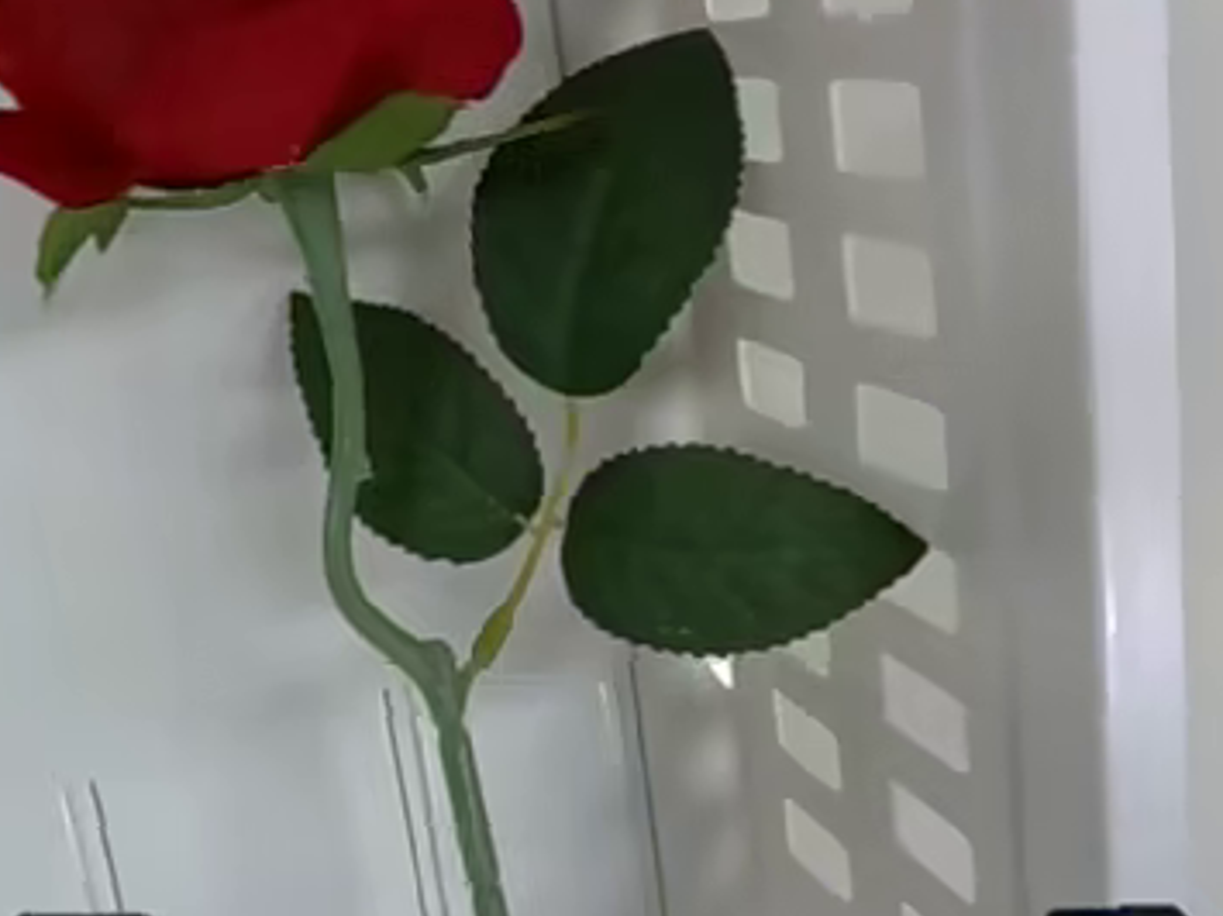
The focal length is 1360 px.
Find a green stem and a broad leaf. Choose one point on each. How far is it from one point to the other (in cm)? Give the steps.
Green stem: at (315, 218), depth ≈ 20.2 cm
Broad leaf: at (683, 545), depth ≈ 21.7 cm
Gap in the image plane ≈ 7.6 cm
Depth gap = 21.7 − 20.2 = 1.5 cm
Distance = √(gap in the image plane² + depth gap²) = √(7.6² + 1.5²) = 7.7 cm
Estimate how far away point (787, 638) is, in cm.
21.5
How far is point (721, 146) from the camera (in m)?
0.225
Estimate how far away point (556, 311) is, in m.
0.227
